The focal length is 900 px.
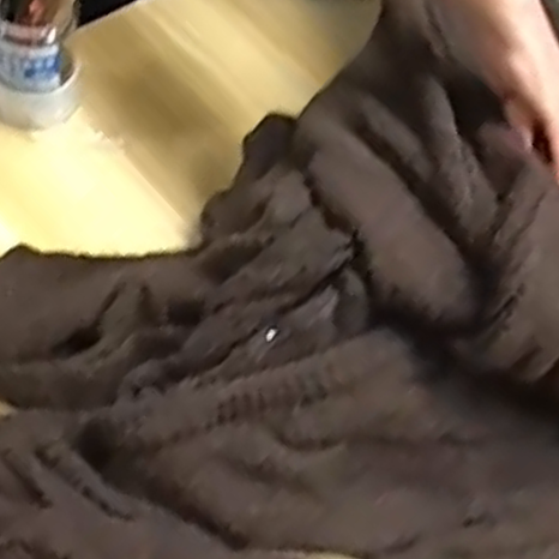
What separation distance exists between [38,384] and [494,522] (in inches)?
13.55

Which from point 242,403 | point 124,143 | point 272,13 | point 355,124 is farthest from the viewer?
point 272,13

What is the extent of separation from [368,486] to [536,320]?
169 mm

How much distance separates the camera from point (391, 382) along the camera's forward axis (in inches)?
25.37

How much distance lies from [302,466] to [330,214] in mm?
175

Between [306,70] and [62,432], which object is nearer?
[62,432]

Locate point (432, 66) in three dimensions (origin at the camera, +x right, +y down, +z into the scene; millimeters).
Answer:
(114, -163, 710)

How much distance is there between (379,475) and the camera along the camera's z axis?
66.0 cm

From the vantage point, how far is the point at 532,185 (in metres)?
0.621

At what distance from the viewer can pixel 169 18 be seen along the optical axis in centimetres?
90.8

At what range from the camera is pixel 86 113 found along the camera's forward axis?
849 millimetres

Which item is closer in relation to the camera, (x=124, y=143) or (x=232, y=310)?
(x=232, y=310)

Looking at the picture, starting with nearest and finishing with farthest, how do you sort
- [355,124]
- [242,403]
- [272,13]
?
[242,403] → [355,124] → [272,13]

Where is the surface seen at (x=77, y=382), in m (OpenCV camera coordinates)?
(-0.152, 0.077, 0.660)

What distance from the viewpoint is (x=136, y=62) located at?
89.7 cm

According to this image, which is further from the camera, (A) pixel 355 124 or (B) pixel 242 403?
(A) pixel 355 124

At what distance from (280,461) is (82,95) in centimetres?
43.5

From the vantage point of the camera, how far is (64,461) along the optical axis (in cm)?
62.3

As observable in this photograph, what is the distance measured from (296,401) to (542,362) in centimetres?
16.1

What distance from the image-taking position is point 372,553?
2.133ft

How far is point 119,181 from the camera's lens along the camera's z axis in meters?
0.863

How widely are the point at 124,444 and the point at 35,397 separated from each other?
0.100 metres

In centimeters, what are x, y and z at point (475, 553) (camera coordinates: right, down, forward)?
(13.6, 19.4, 66.5)
